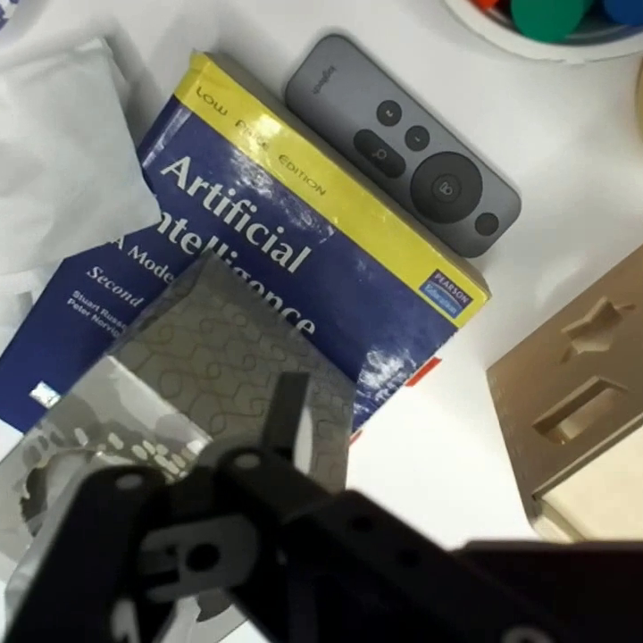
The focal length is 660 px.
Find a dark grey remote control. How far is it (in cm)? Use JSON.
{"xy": [338, 85], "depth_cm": 33.7}
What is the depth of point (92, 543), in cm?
9.3
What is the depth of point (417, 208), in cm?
36.0
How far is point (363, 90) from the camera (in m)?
0.338
